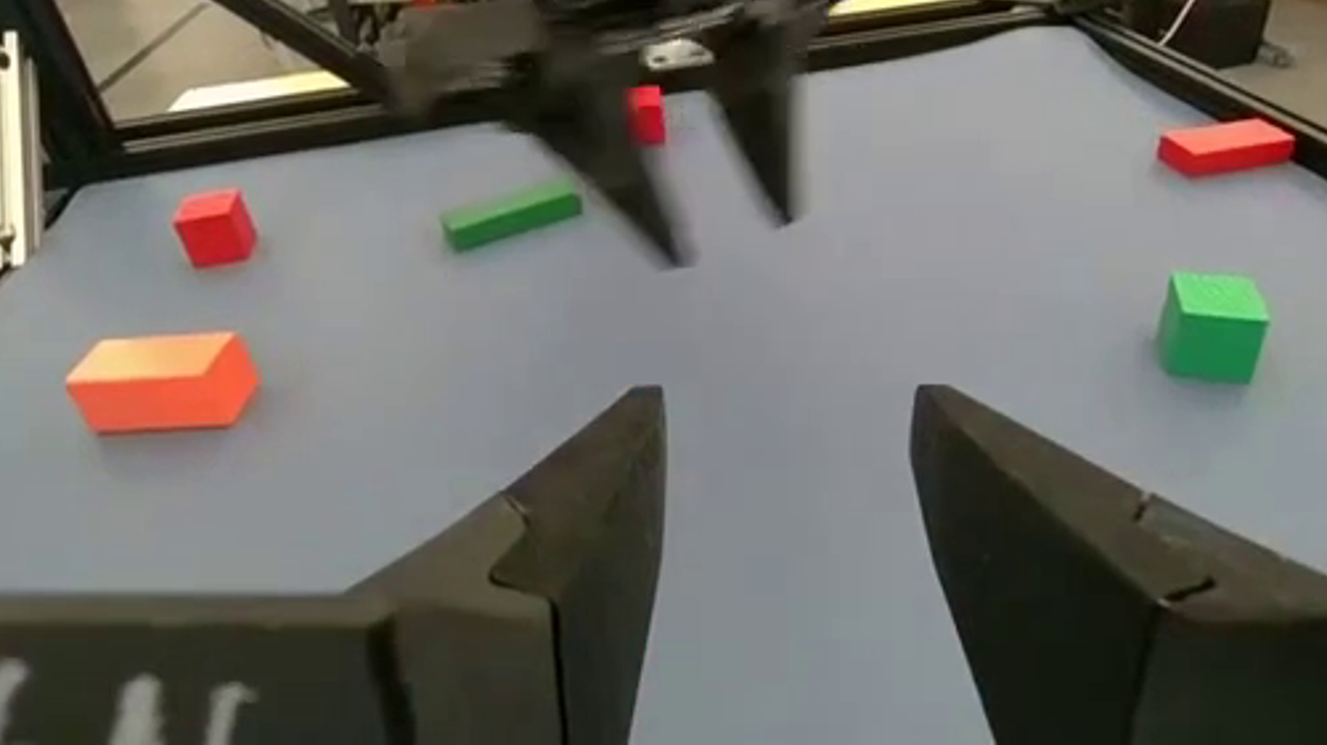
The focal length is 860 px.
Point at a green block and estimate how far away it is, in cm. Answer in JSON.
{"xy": [1211, 338], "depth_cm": 31.5}
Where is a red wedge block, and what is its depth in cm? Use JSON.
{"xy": [168, 383], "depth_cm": 33.0}
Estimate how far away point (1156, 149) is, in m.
0.483
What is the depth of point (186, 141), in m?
0.564
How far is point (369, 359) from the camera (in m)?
0.379
